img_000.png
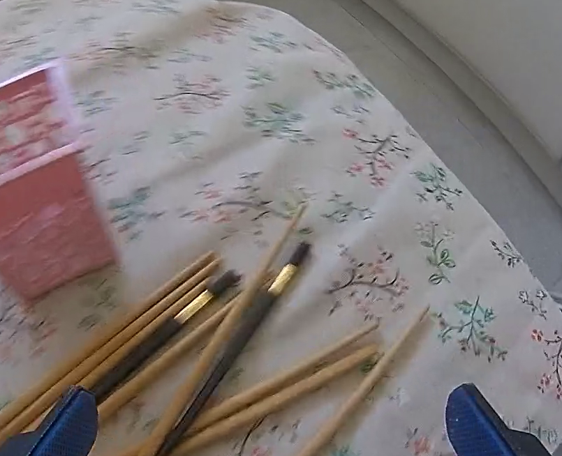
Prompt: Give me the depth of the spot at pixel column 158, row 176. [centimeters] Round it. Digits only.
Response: 28

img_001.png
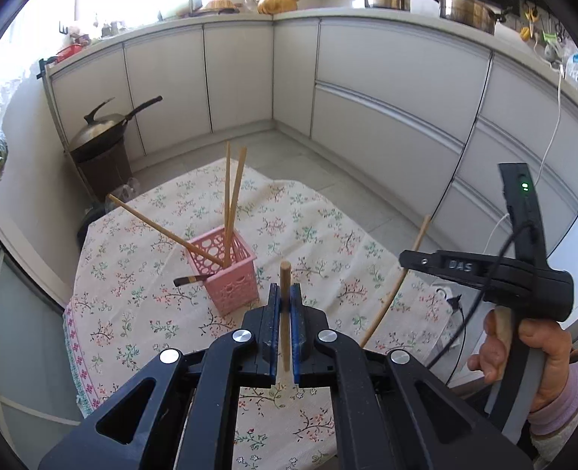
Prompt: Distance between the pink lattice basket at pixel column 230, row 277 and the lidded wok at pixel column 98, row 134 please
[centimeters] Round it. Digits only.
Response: 83

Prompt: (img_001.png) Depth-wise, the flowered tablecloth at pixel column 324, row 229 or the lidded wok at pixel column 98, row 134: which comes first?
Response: flowered tablecloth

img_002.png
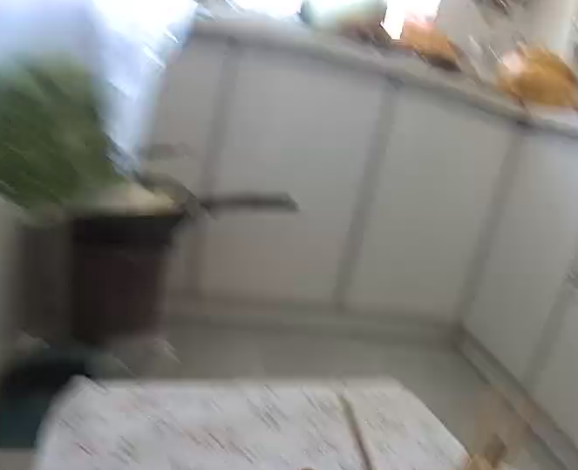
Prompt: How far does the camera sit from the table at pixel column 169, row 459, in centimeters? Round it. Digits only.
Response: 50

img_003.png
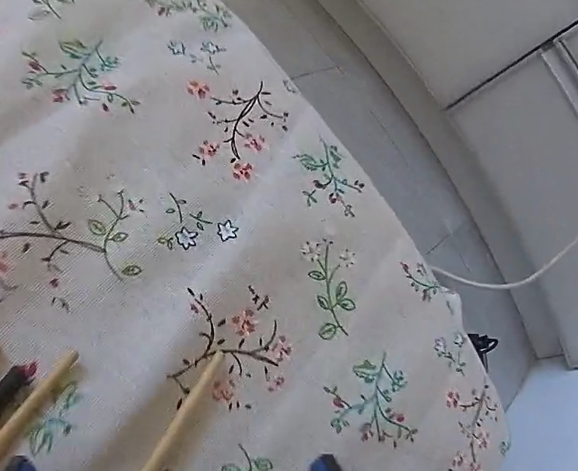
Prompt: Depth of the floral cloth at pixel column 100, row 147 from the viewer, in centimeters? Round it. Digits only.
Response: 19

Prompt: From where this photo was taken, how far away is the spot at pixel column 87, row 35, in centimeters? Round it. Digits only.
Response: 20

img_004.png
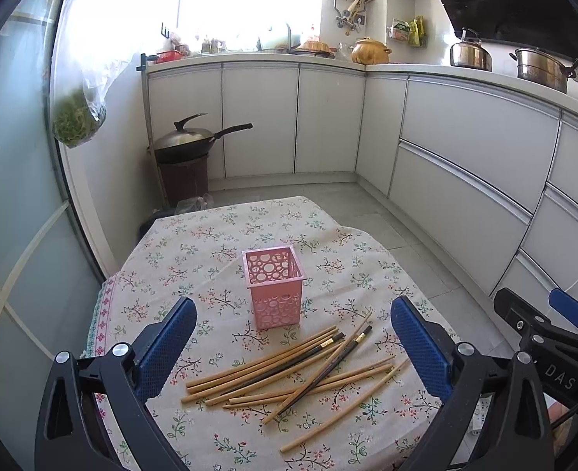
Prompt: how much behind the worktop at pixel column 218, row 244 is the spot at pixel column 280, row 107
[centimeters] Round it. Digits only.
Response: 65

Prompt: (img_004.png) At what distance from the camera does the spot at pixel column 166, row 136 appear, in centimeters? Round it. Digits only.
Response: 91

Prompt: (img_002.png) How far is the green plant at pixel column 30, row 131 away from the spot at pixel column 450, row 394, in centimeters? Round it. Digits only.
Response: 129

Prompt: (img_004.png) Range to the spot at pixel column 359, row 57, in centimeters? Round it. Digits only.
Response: 105

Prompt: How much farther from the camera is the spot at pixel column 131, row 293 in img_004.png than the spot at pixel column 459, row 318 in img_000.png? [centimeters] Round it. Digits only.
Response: 13

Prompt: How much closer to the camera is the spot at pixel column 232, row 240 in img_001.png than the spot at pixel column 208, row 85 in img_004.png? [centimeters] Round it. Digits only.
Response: 68

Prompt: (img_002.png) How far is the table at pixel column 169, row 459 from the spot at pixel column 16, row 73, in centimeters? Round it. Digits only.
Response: 40

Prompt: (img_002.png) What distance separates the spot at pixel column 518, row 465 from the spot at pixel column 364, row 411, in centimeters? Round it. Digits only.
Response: 64

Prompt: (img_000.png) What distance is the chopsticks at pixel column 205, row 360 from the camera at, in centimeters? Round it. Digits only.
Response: 22

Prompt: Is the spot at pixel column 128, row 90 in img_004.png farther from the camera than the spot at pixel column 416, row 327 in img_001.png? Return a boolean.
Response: true

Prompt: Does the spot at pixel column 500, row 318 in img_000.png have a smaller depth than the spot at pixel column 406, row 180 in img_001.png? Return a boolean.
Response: true

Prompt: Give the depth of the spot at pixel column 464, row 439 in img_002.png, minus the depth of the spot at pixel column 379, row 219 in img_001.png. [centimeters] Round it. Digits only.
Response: 25

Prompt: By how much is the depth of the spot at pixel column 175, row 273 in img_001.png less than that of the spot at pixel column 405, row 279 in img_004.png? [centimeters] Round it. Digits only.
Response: 7

